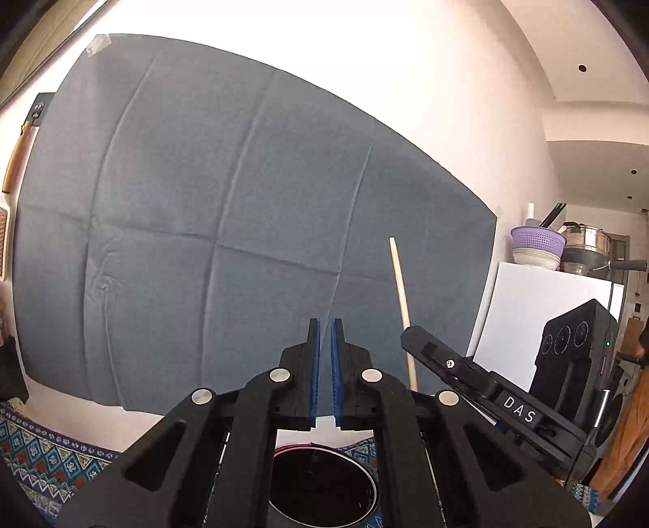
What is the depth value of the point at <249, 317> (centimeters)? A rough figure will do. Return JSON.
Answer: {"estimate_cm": 36}
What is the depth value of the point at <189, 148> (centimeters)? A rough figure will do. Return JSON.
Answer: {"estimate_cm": 28}
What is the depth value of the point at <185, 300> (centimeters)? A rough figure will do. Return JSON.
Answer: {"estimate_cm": 31}
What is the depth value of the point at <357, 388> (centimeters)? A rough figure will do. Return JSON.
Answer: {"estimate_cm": 8}
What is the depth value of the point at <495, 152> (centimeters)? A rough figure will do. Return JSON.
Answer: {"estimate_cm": 67}
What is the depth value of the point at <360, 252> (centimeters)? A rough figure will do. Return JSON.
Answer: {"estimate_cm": 44}
